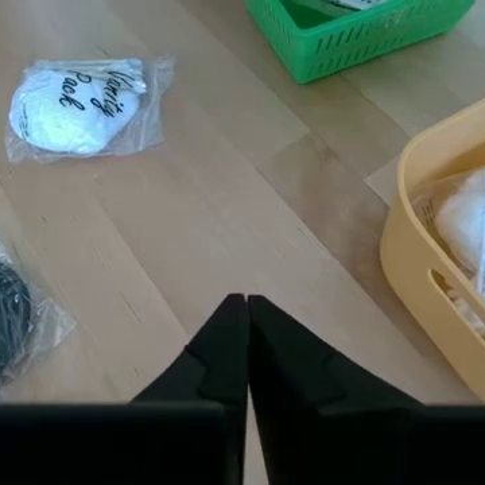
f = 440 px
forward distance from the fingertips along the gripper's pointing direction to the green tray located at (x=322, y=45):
19.5 centimetres
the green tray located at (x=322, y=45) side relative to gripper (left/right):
right
